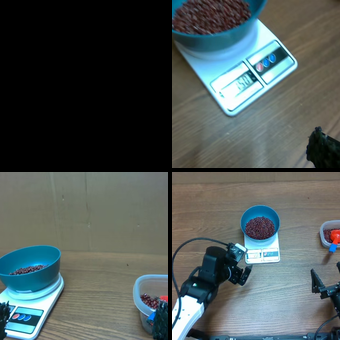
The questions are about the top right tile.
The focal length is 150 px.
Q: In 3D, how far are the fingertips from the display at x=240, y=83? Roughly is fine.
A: 15 centimeters
